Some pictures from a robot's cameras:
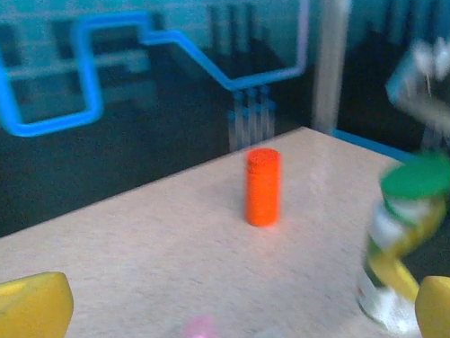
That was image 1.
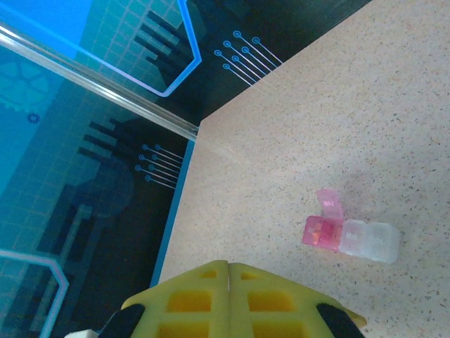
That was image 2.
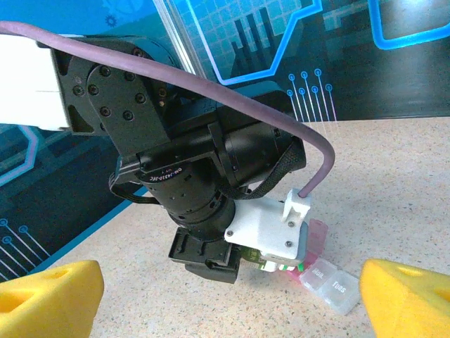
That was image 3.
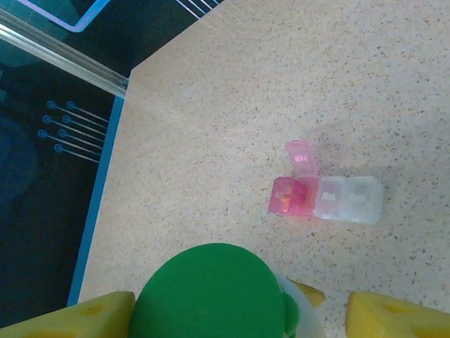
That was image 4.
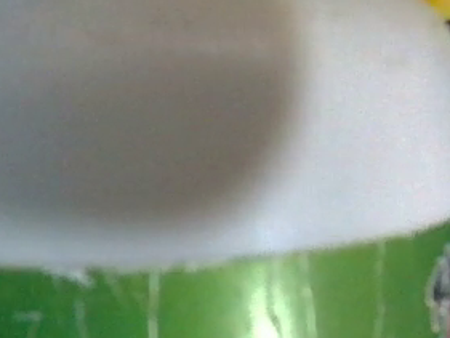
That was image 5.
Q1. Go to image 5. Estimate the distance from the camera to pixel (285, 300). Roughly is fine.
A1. 5 cm.

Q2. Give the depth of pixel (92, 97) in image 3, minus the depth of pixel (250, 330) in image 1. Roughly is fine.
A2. -21 cm.

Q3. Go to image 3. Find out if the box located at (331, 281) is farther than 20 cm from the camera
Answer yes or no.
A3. Yes.

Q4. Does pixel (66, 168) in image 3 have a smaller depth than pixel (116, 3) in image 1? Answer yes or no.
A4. No.

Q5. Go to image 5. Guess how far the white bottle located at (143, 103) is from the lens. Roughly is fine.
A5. 4 cm.

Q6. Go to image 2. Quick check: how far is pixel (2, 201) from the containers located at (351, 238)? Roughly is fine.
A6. 73 cm.

